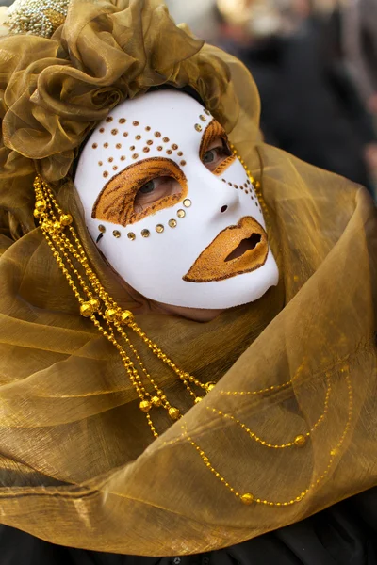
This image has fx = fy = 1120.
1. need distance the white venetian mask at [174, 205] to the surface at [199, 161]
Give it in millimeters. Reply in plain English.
Close to 47 mm.
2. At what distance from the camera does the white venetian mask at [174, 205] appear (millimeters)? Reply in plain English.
Looks like 962 mm.
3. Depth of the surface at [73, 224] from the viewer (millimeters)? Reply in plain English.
Approximately 994 mm.
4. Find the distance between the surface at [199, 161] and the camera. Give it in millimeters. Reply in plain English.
974 mm from the camera.
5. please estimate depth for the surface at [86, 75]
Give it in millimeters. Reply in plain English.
I'd say 941 mm.
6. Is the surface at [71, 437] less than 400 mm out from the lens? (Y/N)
N
